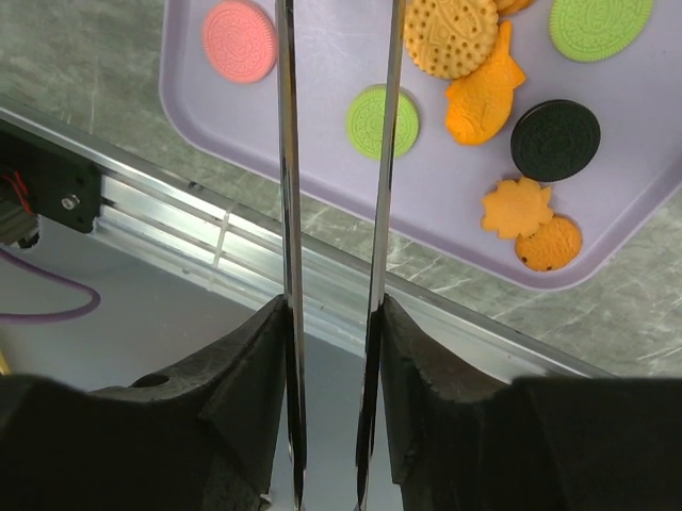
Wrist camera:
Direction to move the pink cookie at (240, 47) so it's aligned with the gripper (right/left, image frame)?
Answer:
right
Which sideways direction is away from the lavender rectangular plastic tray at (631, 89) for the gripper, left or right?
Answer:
left
